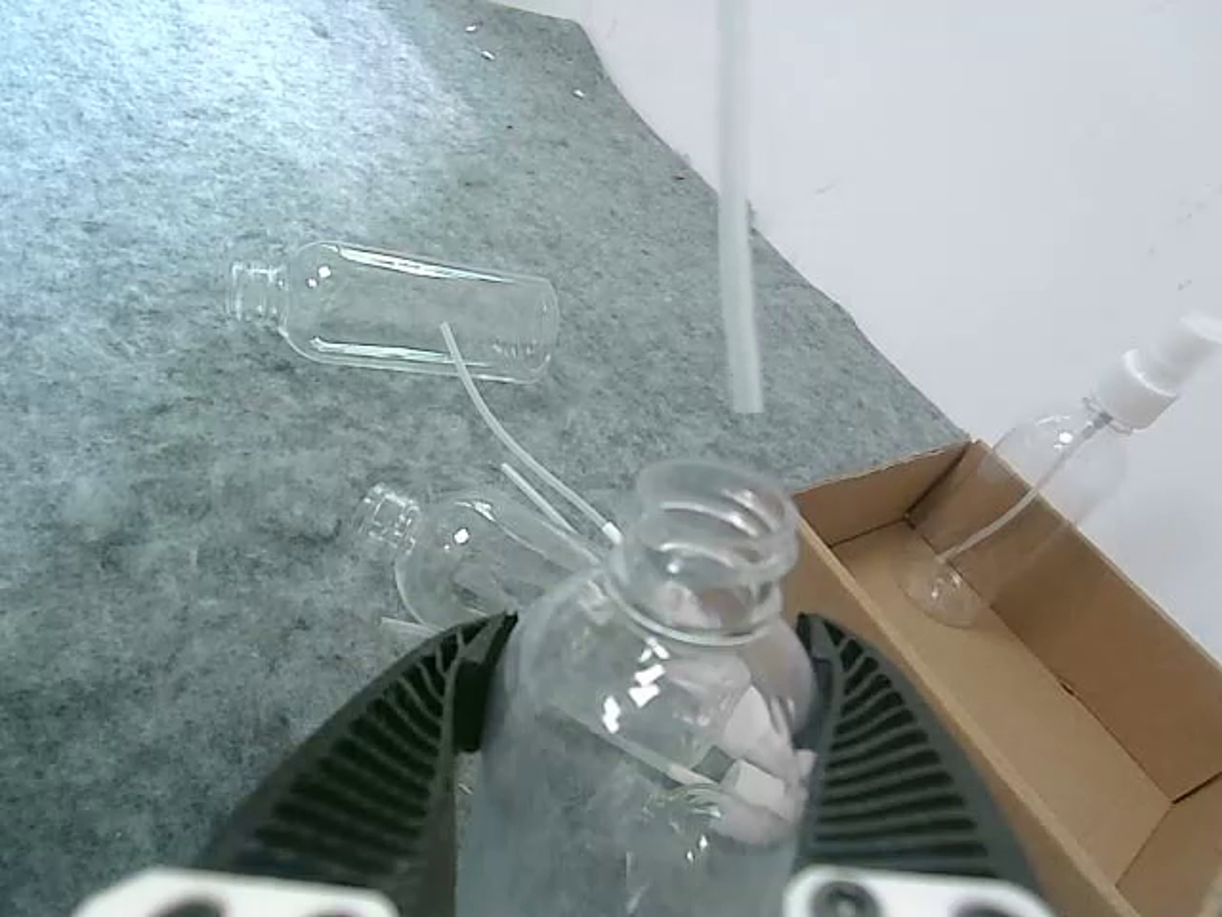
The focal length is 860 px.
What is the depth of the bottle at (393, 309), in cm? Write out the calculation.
True span: about 13.2 cm
Edge pixels: (229, 289), (557, 330)
Span in pixels = sqrt((557 - 229)^2 + (330 - 289)^2) = 331 px
Distance from the camera = focal length * true span / span in pixels = 860 * 13.2 / 331 = 34.3 cm
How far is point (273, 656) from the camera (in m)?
0.22
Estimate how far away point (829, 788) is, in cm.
9.5
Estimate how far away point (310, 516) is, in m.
0.25
